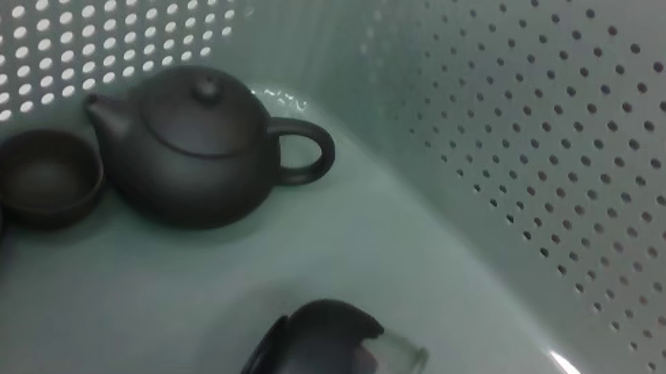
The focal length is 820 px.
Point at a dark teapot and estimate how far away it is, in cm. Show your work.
Pixel: (188, 146)
Opposite edges: (109, 177), (279, 118)
Span in pixels = sqrt((279 - 109)^2 + (177 - 118)^2) = 180 px
Real span: about 8.0 cm
Depth = focal length * real span / span in pixels = 820 * 8.0 / 180 = 36.4 cm
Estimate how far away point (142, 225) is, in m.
0.375
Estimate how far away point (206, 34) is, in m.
0.393
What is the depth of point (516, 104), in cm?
34.1
